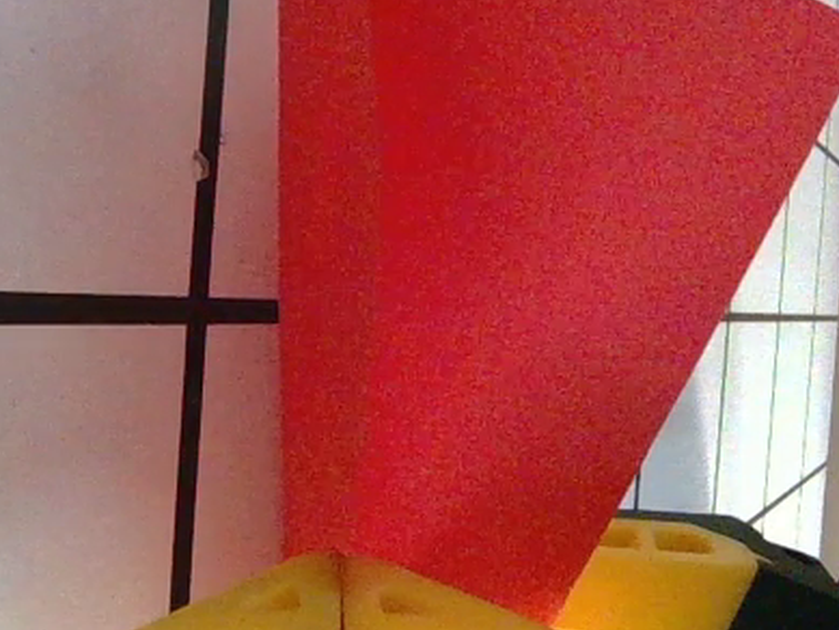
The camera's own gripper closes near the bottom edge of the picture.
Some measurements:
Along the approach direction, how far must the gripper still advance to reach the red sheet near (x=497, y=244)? 1.7 in
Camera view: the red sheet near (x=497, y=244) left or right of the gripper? right
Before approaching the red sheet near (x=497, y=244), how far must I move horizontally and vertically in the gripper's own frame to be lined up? right by 0.9 in, then up by 0.9 in
